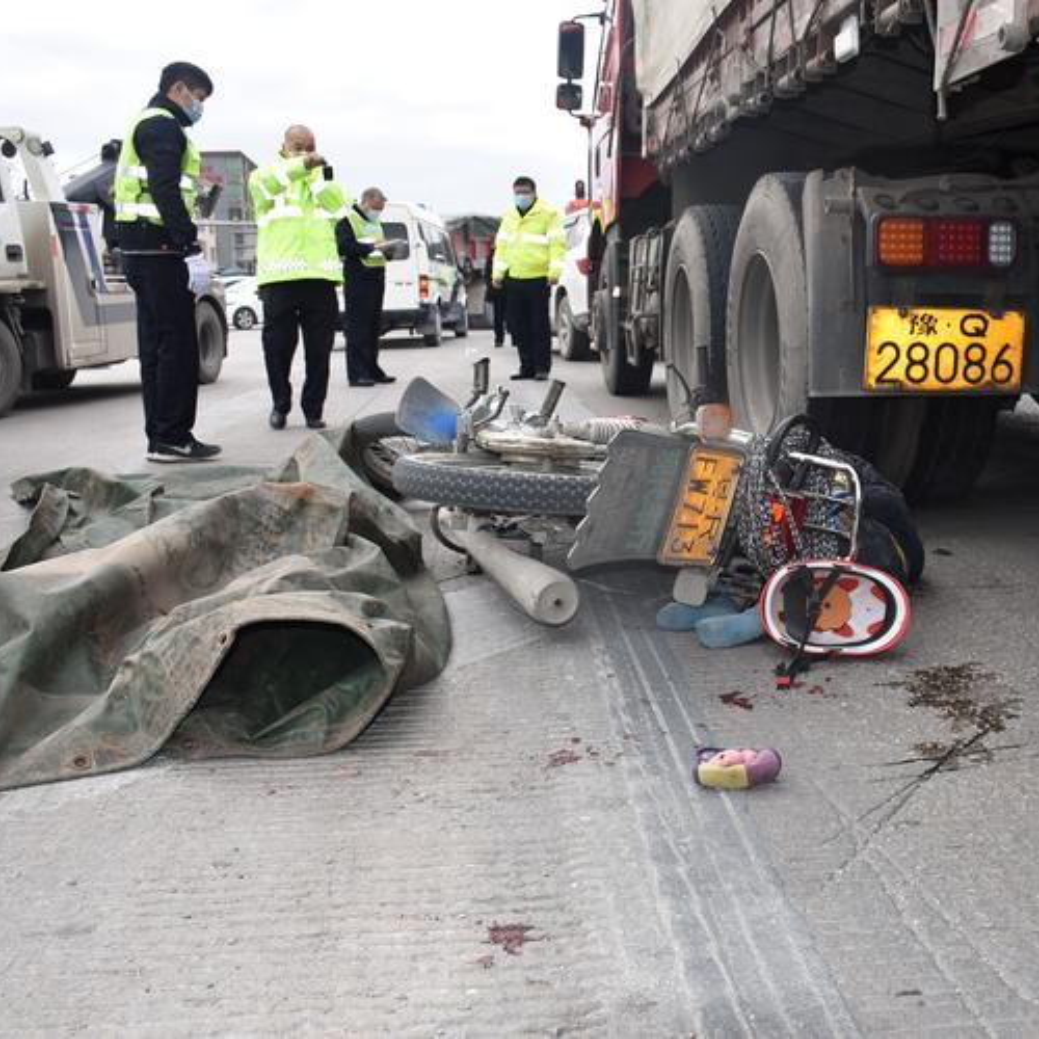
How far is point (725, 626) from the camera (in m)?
3.646
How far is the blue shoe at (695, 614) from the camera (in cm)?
385.2
